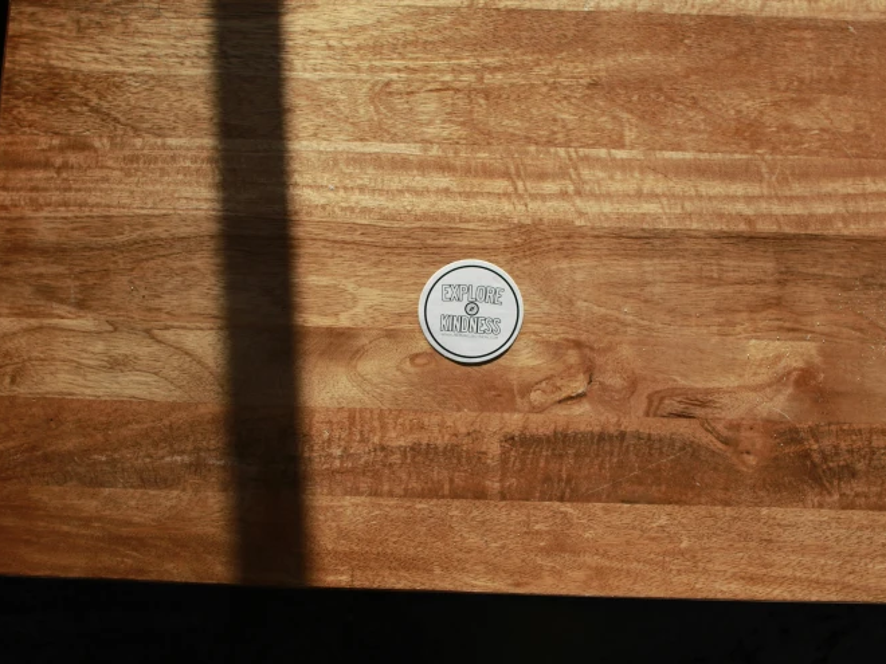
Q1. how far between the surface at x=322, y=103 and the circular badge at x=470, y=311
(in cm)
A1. around 17.8 centimetres

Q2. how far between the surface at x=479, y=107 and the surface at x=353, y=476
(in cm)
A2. around 26.9 centimetres

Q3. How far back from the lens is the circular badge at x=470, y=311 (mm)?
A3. around 710 millimetres

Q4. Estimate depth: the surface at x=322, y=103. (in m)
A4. around 0.730 metres

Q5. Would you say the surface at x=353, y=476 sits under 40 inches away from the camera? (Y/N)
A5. Y

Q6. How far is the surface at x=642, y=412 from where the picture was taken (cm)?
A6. around 71.1 centimetres

